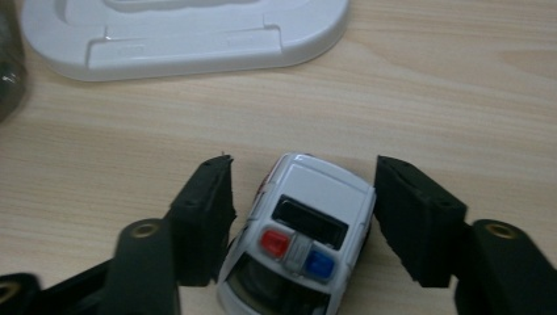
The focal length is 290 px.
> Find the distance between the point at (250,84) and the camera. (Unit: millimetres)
141 millimetres
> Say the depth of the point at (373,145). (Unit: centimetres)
12.9 centimetres
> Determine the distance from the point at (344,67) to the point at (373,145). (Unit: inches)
1.7 inches
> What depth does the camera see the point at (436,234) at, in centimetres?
6.8 centimetres
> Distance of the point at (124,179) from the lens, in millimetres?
128 millimetres
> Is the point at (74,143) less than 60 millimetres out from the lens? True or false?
false
